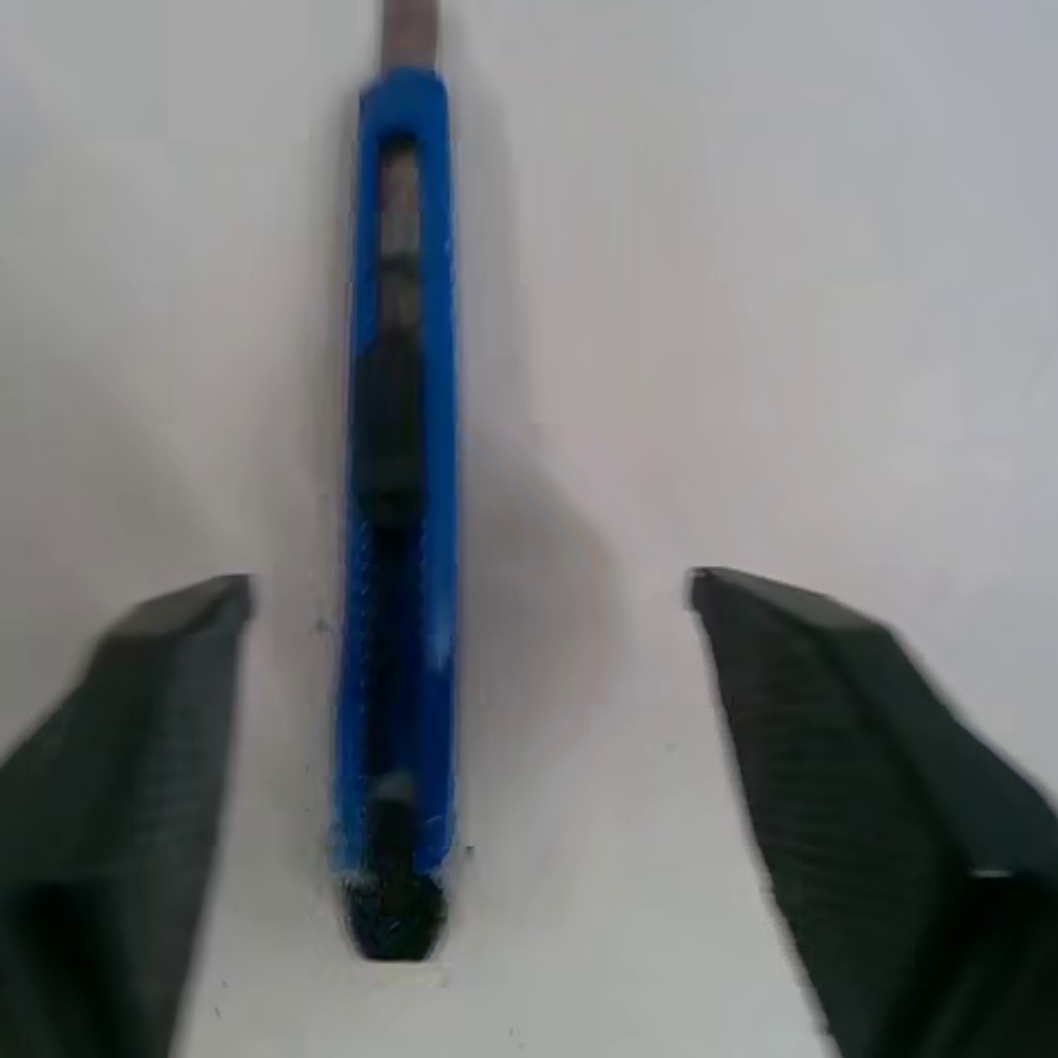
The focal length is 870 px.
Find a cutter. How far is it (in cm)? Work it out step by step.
Location: (400, 488)
Edge pixels: (347, 479), (457, 481)
Size in the image = √((457 - 347)² + (481 - 479)²) = 110 px
True size ≈ 1.4 cm
Depth = focal length × true size / size in the image = 870 × 1.4 / 110 = 11.1 cm
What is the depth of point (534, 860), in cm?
10.8
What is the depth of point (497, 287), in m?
0.131
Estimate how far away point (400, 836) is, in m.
0.101
